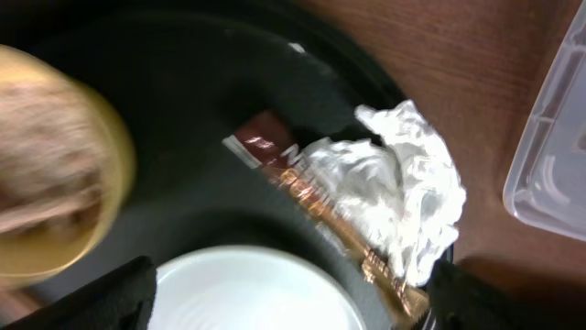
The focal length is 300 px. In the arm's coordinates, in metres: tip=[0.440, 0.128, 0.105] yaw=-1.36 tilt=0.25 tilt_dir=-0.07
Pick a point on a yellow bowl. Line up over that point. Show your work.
Yellow bowl: pixel (37, 255)
Going straight down, the gripper lands at: (279, 185)
Gap right in the picture ≈ -0.138 m
Gap up in the picture ≈ -0.031 m
Picture right, in the arm's axes = (cos(yaw), sin(yaw)) = (cos(-1.36), sin(-1.36)) = (0.209, -0.978)
Picture up, in the arm's axes = (-sin(yaw), cos(yaw)) = (0.978, 0.209)
Move = gap right * picture right + gap up * picture up = -0.138 * (0.209, -0.978) + (-0.031) * (0.978, 0.209) = (-0.059, 0.128) m
New position = tip + move = (0.440, 0.128) + (-0.059, 0.128) = (0.381, 0.256) m
Length of the move = sqrt((-0.059)^2 + 0.128^2) = 0.141 m
Already lined up (within 0.02 m)? 0.141 >= 0.02, so no
